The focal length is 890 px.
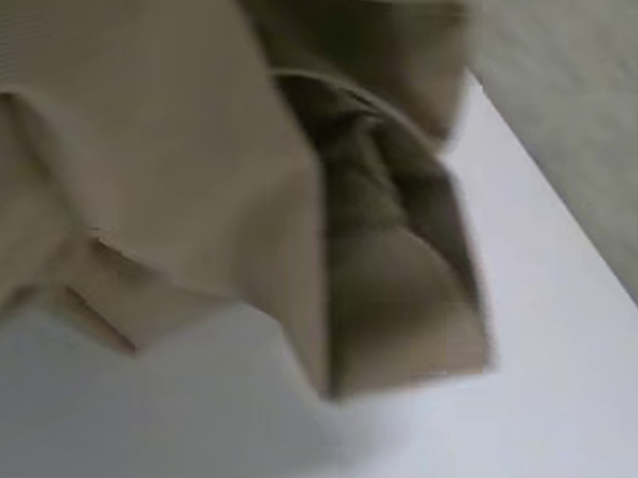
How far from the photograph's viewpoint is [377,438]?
0.309 meters

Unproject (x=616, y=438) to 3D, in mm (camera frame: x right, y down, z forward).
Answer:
(148, 99, 435)

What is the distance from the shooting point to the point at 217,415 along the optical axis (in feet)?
0.878

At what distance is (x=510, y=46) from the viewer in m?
0.580

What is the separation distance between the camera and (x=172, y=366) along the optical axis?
0.265 meters

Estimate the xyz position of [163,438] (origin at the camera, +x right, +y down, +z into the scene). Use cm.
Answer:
(-4.2, 5.4, 25.0)

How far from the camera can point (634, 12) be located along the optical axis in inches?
20.99

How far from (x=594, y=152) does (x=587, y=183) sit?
2.1 centimetres

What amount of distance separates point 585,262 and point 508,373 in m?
0.177

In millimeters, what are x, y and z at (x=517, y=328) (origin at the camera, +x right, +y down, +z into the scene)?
(96, 43, 427)

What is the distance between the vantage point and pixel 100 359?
0.251m

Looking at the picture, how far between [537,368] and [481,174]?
5.43 inches

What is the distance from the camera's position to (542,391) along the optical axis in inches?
16.11

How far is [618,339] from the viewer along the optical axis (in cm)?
51.2

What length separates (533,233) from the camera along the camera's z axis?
51.5 centimetres
